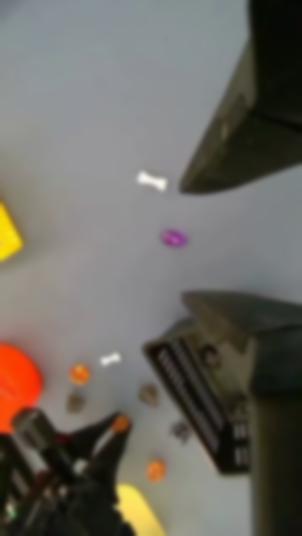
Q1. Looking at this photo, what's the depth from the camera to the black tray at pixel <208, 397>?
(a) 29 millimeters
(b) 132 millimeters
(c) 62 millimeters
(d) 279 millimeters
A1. (d) 279 millimeters

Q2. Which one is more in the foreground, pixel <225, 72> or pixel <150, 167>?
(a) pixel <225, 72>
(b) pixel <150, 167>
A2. (a) pixel <225, 72>

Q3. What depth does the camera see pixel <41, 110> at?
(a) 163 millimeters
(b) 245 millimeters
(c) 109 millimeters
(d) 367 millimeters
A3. (b) 245 millimeters

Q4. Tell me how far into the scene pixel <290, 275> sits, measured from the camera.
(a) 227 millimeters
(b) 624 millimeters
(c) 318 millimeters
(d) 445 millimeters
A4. (a) 227 millimeters

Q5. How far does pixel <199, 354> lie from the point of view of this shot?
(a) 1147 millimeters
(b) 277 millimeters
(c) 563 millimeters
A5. (b) 277 millimeters

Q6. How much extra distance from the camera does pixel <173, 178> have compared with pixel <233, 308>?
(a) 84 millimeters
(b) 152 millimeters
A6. (b) 152 millimeters

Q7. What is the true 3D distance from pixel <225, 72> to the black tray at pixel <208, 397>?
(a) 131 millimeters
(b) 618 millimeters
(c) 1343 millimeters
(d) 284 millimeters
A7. (d) 284 millimeters

